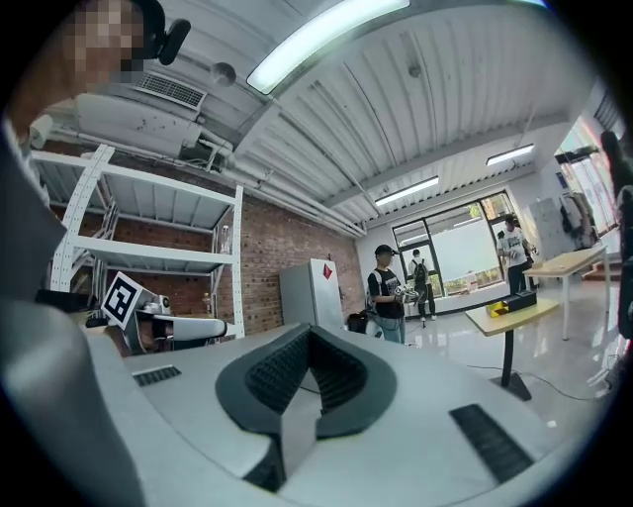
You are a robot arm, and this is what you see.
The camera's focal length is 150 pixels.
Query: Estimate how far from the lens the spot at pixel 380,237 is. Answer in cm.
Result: approximately 402.8 centimetres
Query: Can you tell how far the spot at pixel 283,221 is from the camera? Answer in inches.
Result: approximately 87.5 inches
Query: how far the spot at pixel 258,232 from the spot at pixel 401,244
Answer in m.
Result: approximately 3.708 metres
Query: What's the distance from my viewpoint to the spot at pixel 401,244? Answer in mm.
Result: approximately 3832 millimetres
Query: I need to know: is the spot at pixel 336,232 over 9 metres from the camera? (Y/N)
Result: N
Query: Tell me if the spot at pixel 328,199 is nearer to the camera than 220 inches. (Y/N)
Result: Y
